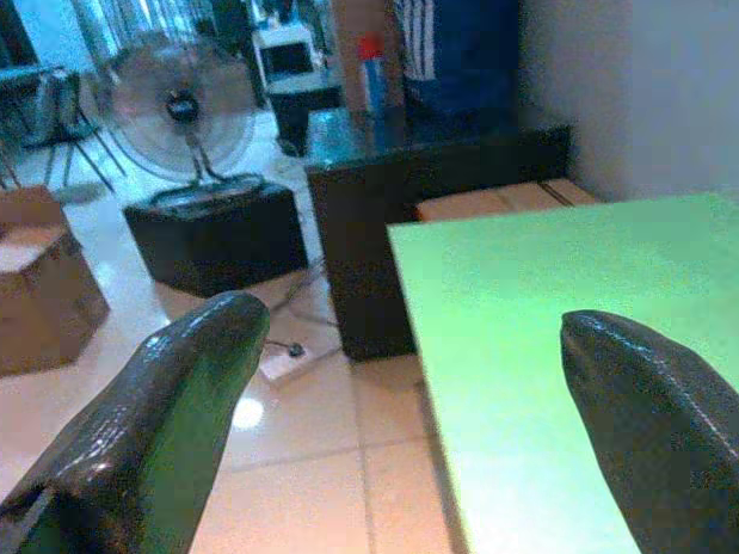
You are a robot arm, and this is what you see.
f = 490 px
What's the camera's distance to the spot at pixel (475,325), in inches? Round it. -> Roughly 18 in from the viewpoint.
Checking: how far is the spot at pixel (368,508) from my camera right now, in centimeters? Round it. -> That's 88 cm.
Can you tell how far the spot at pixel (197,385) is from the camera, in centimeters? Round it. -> Roughly 7 cm.
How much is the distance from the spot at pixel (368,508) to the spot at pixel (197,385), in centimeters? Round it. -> I get 91 cm.
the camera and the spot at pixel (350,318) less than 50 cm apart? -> No.
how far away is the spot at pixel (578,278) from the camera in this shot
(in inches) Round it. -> About 20 in from the camera.
